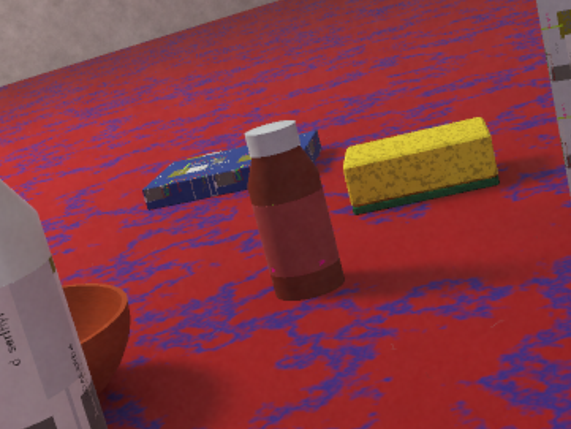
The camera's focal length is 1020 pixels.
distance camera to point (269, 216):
58.6 cm
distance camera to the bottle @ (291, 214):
58.3 cm
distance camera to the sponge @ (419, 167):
73.1 cm
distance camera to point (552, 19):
59.0 cm
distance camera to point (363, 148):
78.1 cm
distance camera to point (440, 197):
73.6 cm
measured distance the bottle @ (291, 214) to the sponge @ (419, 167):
17.7 cm
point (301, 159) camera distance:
58.6 cm
